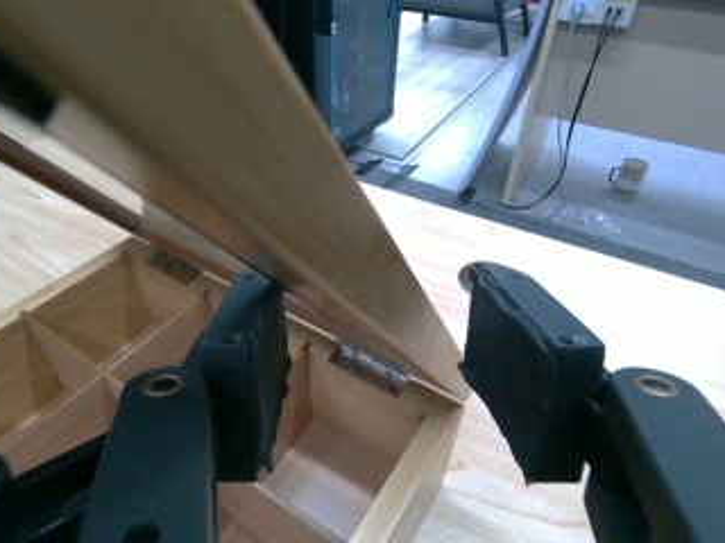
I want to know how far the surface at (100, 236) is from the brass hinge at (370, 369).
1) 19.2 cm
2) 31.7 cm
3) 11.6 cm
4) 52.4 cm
2)
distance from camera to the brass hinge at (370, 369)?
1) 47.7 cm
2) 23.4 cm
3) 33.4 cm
2)
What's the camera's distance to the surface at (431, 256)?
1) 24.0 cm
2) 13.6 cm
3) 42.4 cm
3)
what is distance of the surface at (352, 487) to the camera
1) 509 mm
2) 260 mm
2)
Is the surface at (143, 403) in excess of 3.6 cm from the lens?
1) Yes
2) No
1)
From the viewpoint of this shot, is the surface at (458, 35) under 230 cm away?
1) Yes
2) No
2)
